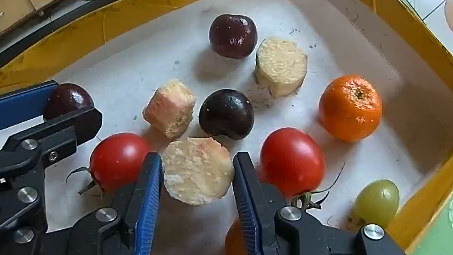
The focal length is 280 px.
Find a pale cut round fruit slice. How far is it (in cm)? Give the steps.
Position in the image: (198, 170)
Edge pixels: (194, 137), (202, 205)
Size in pixels = √((202 − 194)² + (205 − 137)²) = 68 px
True size ≈ 3.0 cm
Distance from the camera = focal length × true size ÷ size in pixels = 280 × 3.0 ÷ 68 = 12.4 cm
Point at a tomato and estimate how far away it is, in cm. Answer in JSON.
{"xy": [291, 158], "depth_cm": 11.5}
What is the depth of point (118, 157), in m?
0.13
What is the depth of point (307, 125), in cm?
14.8
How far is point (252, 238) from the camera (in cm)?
7.4
